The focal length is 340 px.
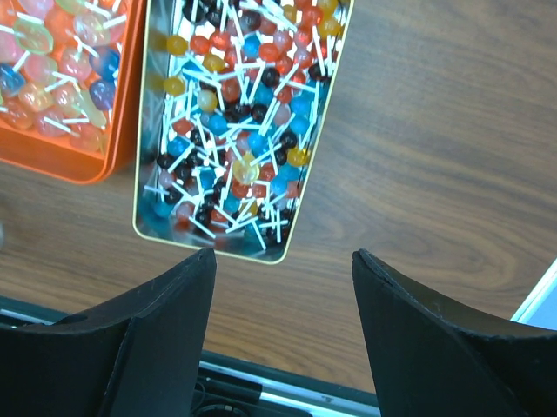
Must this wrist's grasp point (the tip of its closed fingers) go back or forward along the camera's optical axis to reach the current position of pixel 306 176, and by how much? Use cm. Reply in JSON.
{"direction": "forward", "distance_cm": 8.5}

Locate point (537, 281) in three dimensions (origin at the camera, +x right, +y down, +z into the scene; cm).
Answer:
(24.2, 6.5, 32.4)

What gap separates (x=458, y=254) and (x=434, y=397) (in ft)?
0.902

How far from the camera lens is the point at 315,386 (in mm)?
381

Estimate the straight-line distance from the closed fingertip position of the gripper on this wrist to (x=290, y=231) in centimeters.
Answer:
10.4

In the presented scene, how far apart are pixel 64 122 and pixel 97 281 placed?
15.2 cm

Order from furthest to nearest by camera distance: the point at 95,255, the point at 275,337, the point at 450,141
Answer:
1. the point at 275,337
2. the point at 95,255
3. the point at 450,141

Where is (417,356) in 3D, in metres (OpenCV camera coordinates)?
(0.030, 0.033, 0.078)

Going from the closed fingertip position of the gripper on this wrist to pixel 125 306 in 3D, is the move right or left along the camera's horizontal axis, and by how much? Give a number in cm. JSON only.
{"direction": "left", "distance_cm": 3.8}

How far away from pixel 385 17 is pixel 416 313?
0.755 feet

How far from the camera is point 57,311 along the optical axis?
1.121ft

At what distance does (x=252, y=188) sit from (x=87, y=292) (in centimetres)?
20.2

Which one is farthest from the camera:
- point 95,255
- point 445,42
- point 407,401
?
point 95,255

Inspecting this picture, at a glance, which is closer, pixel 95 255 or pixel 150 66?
pixel 150 66

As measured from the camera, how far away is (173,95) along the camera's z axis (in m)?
0.247

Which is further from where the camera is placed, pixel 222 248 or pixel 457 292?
pixel 457 292

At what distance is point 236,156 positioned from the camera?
0.261 meters

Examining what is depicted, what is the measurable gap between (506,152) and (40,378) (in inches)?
12.66

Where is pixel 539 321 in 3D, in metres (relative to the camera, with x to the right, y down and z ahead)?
(0.260, 0.110, 0.346)

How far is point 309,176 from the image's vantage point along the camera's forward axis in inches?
11.25

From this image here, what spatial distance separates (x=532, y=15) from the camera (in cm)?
23.8

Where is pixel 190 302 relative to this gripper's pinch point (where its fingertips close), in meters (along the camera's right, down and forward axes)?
(-0.030, 0.011, -0.038)

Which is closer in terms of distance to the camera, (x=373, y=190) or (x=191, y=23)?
(x=191, y=23)

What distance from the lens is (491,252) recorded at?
12.28 inches

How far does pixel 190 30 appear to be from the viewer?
0.766 feet

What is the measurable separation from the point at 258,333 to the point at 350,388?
12.9cm

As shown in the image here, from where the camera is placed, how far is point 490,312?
0.339 m
